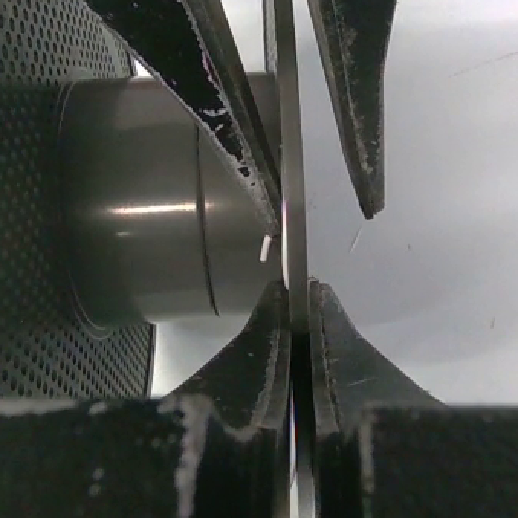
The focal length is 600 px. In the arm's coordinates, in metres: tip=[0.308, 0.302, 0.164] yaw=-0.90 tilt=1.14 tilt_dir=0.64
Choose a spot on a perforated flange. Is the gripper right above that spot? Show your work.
Perforated flange: at (11, 34)
Where the gripper would land: (299, 287)
Gap right in the picture: about -0.070 m
Gap up in the picture: about 0.057 m
Picture right, in the arm's axes = (cos(yaw), sin(yaw)) = (cos(-0.90), sin(-0.90)) = (0.622, -0.783)
Picture up, in the arm's axes = (-sin(yaw), cos(yaw)) = (0.783, 0.622)
Move = gap right * picture right + gap up * picture up = -0.070 * (0.622, -0.783) + 0.057 * (0.783, 0.622) = (0.001, 0.090) m
Goal = tip + move = (0.308, 0.302) + (0.001, 0.090) = (0.309, 0.392) m
Length of the move = sqrt(0.001^2 + 0.090^2) = 0.090 m
Lined up (within 0.02 m)? 0.090 >= 0.02, so no
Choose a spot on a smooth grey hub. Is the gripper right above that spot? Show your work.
Smooth grey hub: at (164, 233)
Where the gripper would land: (299, 287)
Gap right in the picture: about -0.036 m
Gap up in the picture: about 0.016 m
Picture right, in the arm's axes = (cos(yaw), sin(yaw)) = (cos(-0.90), sin(-0.90)) = (0.622, -0.783)
Picture up, in the arm's axes = (-sin(yaw), cos(yaw)) = (0.783, 0.622)
Move = gap right * picture right + gap up * picture up = -0.036 * (0.622, -0.783) + 0.016 * (0.783, 0.622) = (-0.010, 0.038) m
Goal = tip + move = (0.308, 0.302) + (-0.010, 0.038) = (0.298, 0.340) m
Length of the move = sqrt((-0.010)^2 + 0.038^2) = 0.039 m
Lined up (within 0.02 m)? 0.039 >= 0.02, so no
